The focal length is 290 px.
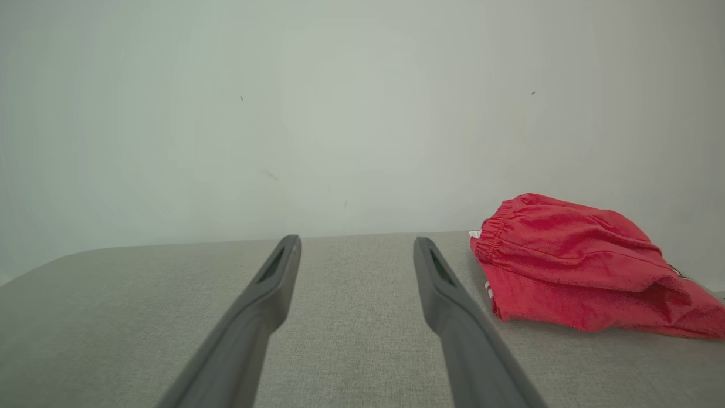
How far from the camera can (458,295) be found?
0.262 feet

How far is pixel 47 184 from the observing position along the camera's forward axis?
70.9 cm

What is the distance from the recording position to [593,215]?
30.4cm

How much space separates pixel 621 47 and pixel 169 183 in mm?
950

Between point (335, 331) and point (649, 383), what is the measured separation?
0.251 m

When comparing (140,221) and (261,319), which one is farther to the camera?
(140,221)

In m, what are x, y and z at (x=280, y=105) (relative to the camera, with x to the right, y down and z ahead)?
(-0.167, -0.199, 0.587)

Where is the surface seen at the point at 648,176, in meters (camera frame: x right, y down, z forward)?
(0.569, -0.054, 0.561)

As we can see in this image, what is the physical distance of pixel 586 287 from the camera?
0.820 ft

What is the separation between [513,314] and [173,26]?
2.420ft

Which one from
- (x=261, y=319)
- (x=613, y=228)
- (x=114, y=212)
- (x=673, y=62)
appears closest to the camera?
(x=261, y=319)

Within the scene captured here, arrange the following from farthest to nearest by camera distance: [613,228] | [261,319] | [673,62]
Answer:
[673,62]
[613,228]
[261,319]

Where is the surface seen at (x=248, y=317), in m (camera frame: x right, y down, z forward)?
(-0.028, 0.028, 0.071)

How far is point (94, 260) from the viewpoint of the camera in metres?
0.526

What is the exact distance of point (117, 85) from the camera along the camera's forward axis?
1.963 ft

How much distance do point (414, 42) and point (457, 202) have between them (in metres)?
0.328

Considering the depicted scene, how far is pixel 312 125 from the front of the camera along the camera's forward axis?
595mm

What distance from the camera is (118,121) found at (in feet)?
2.060

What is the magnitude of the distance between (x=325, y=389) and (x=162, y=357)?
17.0 cm

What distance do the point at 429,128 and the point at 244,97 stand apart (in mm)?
380

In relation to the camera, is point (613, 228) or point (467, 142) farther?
point (467, 142)

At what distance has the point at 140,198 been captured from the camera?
27.31 inches

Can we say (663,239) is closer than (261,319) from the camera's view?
No
